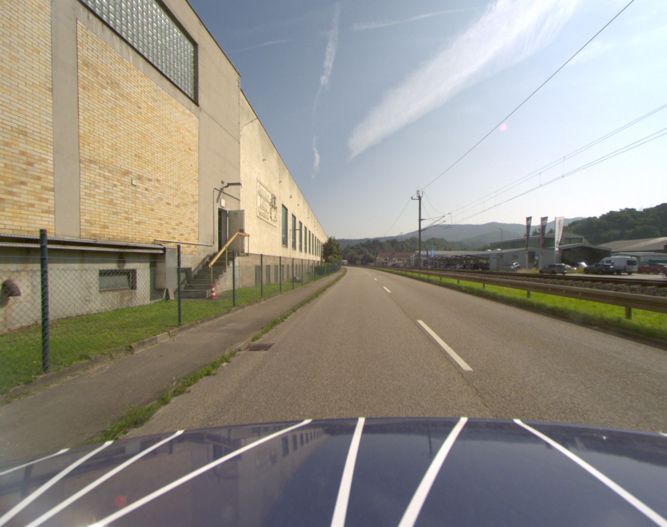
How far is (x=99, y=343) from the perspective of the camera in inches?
236

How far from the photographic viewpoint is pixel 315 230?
60.7m

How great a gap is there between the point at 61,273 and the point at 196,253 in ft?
16.6

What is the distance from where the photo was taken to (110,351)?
538 centimetres

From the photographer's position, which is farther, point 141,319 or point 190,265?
point 190,265

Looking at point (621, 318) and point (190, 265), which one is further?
point (190, 265)

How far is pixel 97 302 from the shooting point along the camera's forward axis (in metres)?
8.18

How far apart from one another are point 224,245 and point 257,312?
18.2 feet

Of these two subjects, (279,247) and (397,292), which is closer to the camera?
(397,292)

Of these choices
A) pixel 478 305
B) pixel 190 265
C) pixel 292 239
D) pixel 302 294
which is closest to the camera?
pixel 478 305

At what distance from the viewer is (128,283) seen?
9.30 metres

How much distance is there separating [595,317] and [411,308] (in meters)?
5.27

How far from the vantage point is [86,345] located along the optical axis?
5.92 meters

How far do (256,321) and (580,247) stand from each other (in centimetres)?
8268

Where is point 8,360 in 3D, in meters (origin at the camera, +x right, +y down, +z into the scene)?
(-4.79, 1.45, 4.99)

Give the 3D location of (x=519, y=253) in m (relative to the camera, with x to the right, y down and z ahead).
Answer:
(39.51, -2.10, 60.43)

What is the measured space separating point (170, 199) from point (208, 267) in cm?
309

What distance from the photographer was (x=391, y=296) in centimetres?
1473

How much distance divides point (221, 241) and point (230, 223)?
91cm

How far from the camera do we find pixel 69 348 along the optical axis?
553 cm

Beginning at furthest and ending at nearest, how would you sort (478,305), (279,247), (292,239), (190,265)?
(292,239), (279,247), (190,265), (478,305)

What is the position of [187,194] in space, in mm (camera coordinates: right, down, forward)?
(-5296, -2529, 11773)

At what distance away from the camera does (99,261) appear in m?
8.26
